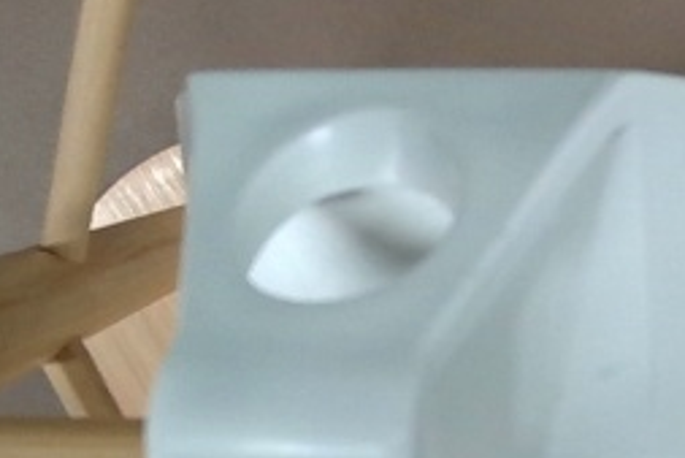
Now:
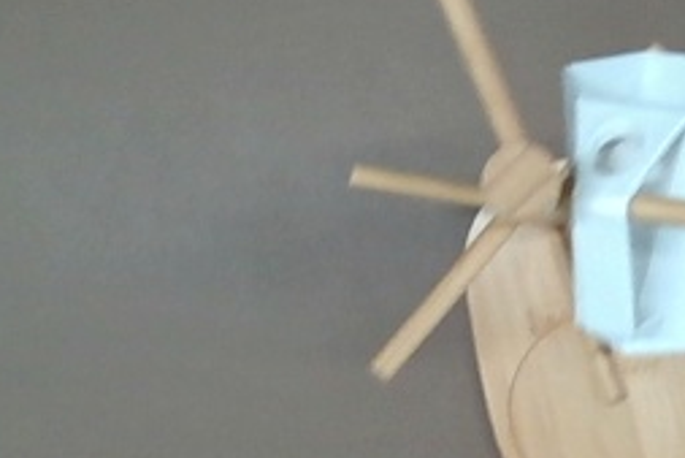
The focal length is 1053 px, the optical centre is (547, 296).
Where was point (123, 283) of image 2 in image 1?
out of view
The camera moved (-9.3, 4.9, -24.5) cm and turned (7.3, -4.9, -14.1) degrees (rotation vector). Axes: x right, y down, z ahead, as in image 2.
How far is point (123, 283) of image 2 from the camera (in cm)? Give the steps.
Match in image 1: out of view, so can't triangulate
Depth ~ 64.4 cm
